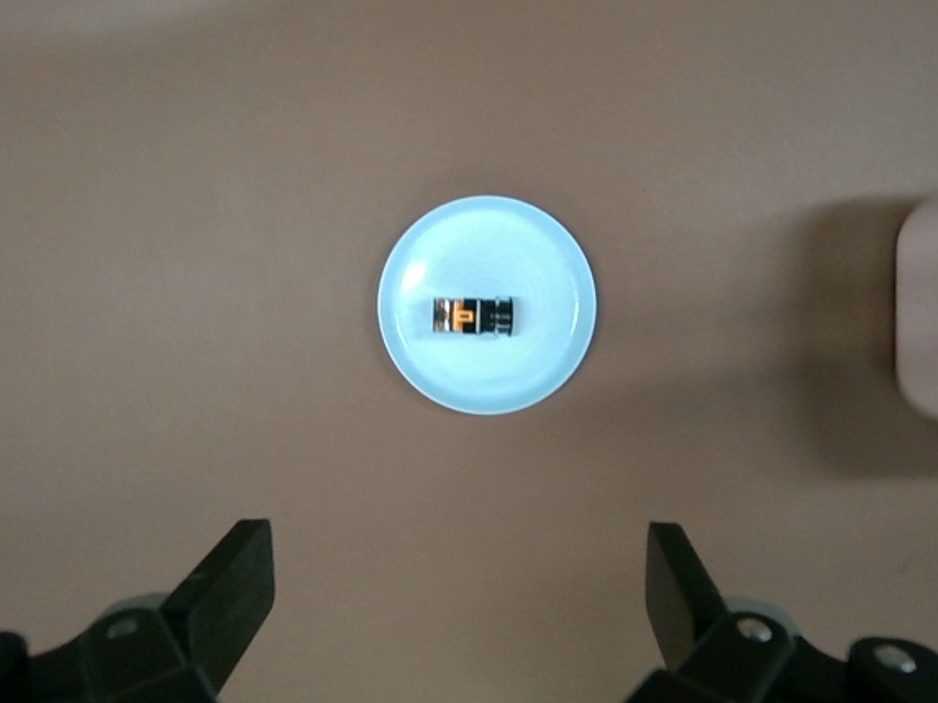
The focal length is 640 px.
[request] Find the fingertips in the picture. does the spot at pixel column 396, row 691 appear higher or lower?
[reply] lower
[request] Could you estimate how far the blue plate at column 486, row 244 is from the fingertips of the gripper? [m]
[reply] approx. 0.406 m
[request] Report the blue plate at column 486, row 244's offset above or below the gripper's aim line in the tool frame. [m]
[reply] up by 0.090 m
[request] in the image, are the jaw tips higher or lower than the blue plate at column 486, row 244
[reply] lower
